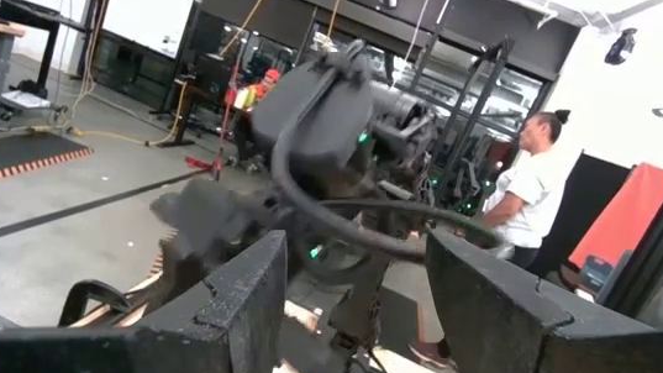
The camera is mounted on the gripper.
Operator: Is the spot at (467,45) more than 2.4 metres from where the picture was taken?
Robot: Yes
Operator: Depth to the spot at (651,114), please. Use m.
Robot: 4.3 metres
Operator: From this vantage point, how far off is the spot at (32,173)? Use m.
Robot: 2.7 metres
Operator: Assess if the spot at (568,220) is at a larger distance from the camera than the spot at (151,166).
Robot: Yes
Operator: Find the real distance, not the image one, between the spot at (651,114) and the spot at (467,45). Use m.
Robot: 2.1 metres
